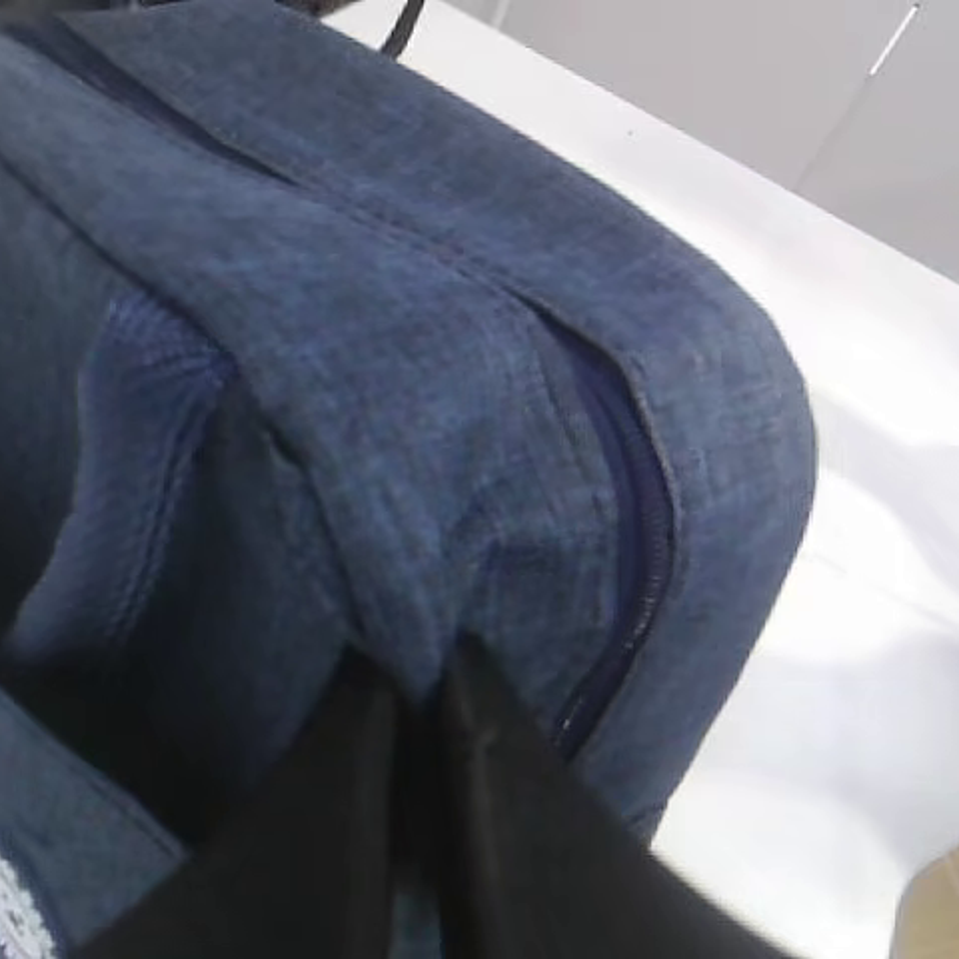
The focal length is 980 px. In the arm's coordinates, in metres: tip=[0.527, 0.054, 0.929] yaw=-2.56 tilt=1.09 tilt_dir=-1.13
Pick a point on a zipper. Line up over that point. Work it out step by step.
Zipper: pixel (634, 468)
Where the gripper would land: (417, 705)
Offset right in the image ≈ 0.017 m
Offset up in the image ≈ 0.017 m
Image right, in the arm's axes = (cos(yaw), sin(yaw)) = (cos(-2.56), sin(-2.56)) = (-0.836, -0.549)
Image up, in the arm's axes = (-sin(yaw), cos(yaw)) = (0.549, -0.836)
Move = offset right × image right + offset up × image up = 0.017 × (-0.836, -0.549) + 0.017 × (0.549, -0.836) = (-0.005, -0.024) m
Goal = tip + move = (0.527, 0.054) + (-0.005, -0.024) = (0.522, 0.030) m
Length of the move = √((-0.005)² + (-0.024)²) = 0.025 m
Already lined up (within 0.02 m)? 0.025 ≥ 0.02, so no
